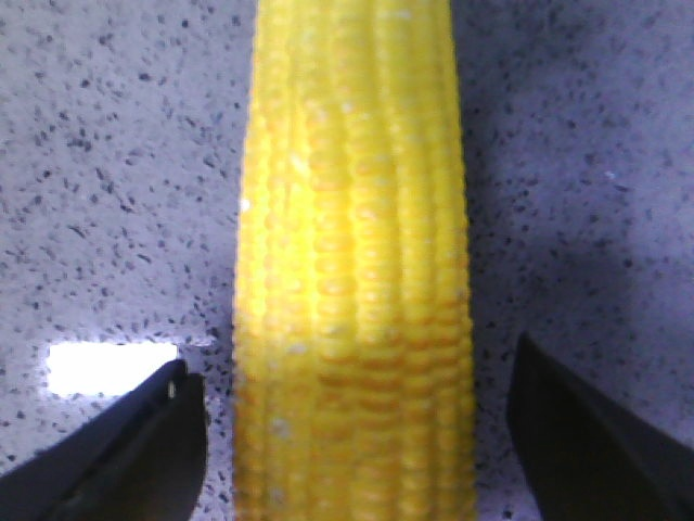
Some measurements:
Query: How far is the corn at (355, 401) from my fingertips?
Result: About 0.021 meters.
